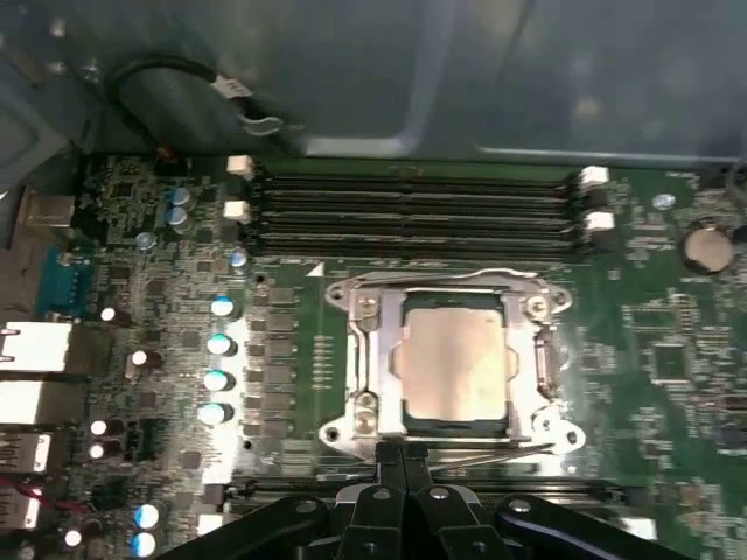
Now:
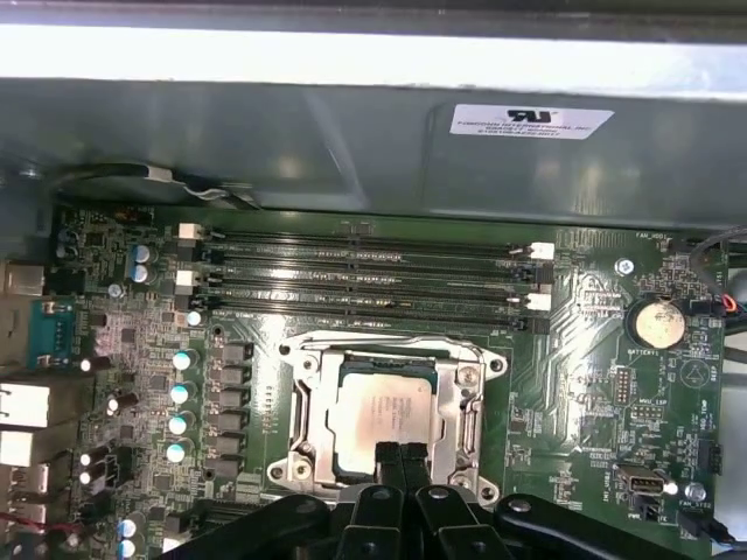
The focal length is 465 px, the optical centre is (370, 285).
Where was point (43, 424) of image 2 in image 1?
[59, 367]
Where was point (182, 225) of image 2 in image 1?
[232, 158]
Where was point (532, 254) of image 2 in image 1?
[584, 181]
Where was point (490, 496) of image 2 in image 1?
[574, 440]
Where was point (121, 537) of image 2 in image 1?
[138, 529]
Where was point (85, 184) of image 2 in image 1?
[138, 102]
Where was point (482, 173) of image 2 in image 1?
[566, 49]
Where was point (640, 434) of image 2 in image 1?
[712, 362]
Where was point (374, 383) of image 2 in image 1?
[439, 318]
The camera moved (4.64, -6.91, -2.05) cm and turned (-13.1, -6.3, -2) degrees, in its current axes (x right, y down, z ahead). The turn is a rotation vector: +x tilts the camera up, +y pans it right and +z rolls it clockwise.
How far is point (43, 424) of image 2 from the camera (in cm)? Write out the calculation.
Same point in image 1: (59, 367)
Lens distortion: small
Without the rotation = (59, 367) rotated by (13.1, 6.3, 2) degrees = (130, 249)
Parallax in y = 249 − 424 = -175 px
Pixels from centre = 249 − 285 = -36 px
Depth = (focal length × move down − pixels from centre × move ahead) / parallax = (465 × (-6.91) − (-36) × (-2.05)) / (-175) = (-3213.15 − 73.8) / (-175) = -3286.95 / (-175) = 18.8 cm
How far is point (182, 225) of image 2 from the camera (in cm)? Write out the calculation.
Same point in image 1: (232, 158)
Lens distortion: small
Without the rotation = (232, 158) rotated by (13.1, 6.3, 2) degrees = (283, 35)
Parallax in y = 35 − 225 = -190 px
Pixels from centre = 35 − 285 = -250 px
Depth = (focal length × move down − pixels from centre × move ahead) / parallax = (465 × (-6.91) − (-250) × (-2.05)) / (-190) = (-3213.15 − 512.5) / (-190) = -3725.65 / (-190) = 19.6 cm
